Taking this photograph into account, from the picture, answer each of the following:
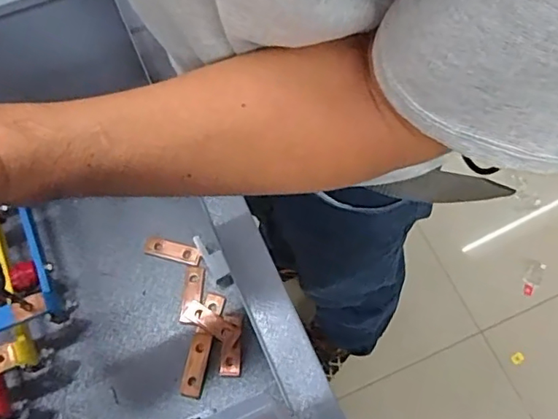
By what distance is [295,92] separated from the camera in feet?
0.925

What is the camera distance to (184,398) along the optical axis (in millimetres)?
524

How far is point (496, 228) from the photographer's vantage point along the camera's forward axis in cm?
126.8

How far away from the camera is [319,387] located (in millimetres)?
384

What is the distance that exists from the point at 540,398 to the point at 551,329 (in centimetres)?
15.2

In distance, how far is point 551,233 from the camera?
4.205 feet

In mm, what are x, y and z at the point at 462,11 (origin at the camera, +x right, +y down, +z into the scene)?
(65, -70, 195)

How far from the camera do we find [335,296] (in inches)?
28.44

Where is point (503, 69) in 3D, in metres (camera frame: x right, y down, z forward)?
(0.080, -0.050, 0.198)

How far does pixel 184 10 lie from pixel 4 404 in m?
0.371

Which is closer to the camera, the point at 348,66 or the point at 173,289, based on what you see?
the point at 348,66

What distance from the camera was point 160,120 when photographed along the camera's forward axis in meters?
0.271

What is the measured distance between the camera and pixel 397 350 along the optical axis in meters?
1.205

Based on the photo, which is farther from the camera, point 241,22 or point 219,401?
point 219,401

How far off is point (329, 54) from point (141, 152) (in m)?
0.110

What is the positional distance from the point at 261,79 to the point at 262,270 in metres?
0.181

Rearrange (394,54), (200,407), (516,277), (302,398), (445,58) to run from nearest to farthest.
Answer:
1. (445,58)
2. (394,54)
3. (302,398)
4. (200,407)
5. (516,277)

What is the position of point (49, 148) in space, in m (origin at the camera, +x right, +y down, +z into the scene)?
(-0.109, -0.029, 0.258)

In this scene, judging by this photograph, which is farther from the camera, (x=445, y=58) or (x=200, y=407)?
(x=200, y=407)

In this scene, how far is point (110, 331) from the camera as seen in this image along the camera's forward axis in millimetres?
554

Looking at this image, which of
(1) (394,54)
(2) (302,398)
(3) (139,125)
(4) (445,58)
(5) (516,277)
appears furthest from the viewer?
(5) (516,277)

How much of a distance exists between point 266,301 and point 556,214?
3.580 ft

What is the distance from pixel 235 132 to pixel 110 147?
6.2cm
